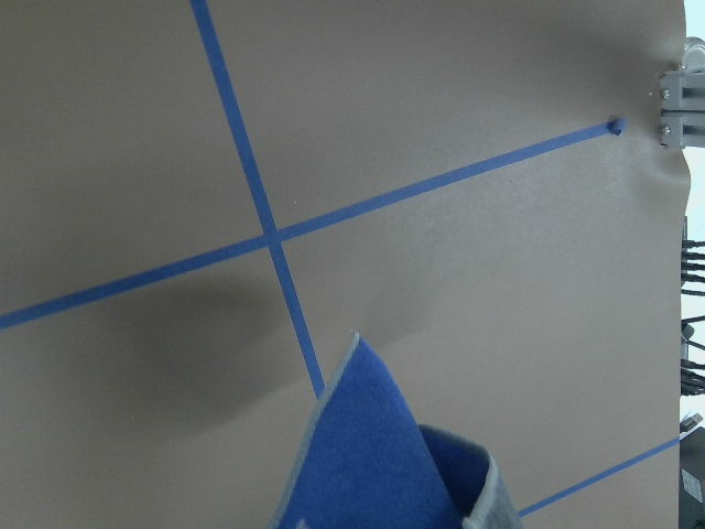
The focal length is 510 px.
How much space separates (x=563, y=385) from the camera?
21.17 inches

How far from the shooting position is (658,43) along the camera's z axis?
453mm

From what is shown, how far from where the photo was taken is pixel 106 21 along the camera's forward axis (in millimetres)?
323

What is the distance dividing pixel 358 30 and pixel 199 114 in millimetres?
130

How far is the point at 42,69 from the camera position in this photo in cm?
32.0

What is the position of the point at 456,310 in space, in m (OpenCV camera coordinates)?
(0.095, 0.039, 0.469)

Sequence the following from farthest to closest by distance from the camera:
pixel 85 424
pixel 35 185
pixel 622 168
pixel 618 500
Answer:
1. pixel 618 500
2. pixel 622 168
3. pixel 85 424
4. pixel 35 185

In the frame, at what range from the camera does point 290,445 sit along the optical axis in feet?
1.50

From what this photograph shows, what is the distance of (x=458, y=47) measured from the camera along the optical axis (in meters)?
0.40

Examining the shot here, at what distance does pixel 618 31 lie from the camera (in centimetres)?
43.8

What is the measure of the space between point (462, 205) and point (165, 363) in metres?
0.27

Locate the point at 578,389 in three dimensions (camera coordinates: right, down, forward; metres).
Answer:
(0.241, 0.130, 0.546)

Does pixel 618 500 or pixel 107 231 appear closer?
pixel 107 231

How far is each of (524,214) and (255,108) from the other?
253 mm

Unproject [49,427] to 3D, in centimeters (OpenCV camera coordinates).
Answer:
(-22.9, 12.0, 38.5)

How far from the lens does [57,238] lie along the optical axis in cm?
35.0

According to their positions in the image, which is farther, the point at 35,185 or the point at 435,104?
the point at 435,104

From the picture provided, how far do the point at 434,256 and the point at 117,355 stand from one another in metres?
0.27

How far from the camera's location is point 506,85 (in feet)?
1.38

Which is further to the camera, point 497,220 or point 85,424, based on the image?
point 497,220

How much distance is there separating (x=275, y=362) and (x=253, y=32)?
25.2 cm

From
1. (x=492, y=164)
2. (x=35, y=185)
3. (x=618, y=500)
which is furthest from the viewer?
(x=618, y=500)

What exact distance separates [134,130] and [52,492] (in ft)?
0.95
